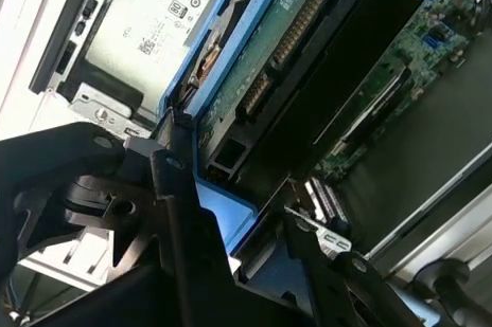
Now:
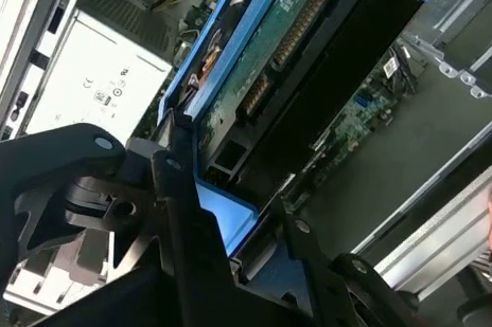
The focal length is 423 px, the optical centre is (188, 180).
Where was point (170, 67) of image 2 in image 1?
out of view
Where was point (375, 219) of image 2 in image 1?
[462, 157]
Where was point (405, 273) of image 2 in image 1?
[455, 241]
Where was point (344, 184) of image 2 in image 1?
[410, 133]
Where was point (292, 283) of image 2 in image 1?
on the gripper
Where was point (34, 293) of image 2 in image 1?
[64, 263]
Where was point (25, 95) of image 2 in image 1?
[96, 1]
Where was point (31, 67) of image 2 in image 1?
out of view
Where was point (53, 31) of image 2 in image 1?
out of view
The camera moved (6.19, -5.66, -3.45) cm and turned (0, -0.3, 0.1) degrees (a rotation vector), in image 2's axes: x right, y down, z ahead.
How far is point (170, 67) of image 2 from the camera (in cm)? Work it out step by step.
Match in image 1: out of view, so can't triangulate
Depth by eye: about 31.3 cm
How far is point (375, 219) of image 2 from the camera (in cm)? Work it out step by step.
Match in image 1: (462, 157)
Lens distortion: small
Without the rotation = (462, 157) rotated by (0, 0.3, -0.1) degrees = (465, 156)
Shift in x = 465 - 375 = 90 px
Pixels from centre = 465 - 188 = 277 px
Depth = (focal length * move right - pixels from centre * move ahead) / shift = (423 * 6.19 - 277 * (-3.45)) / 90 = (2618.37 - (-955.65)) / 90 = 3574.02 / 90 = 39.7 cm
